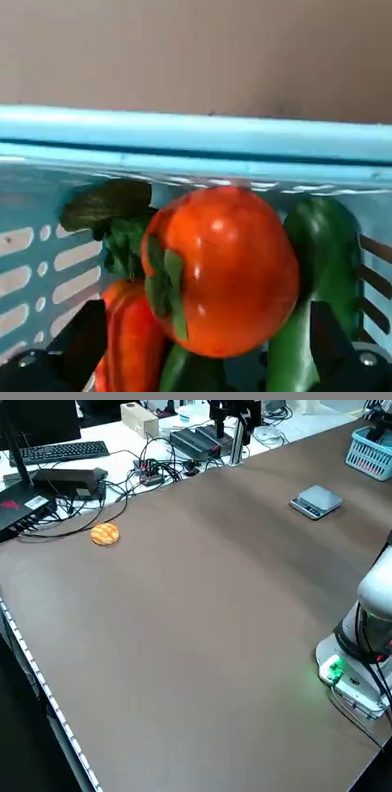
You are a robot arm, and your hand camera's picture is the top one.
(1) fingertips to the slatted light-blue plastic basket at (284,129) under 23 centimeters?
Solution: yes
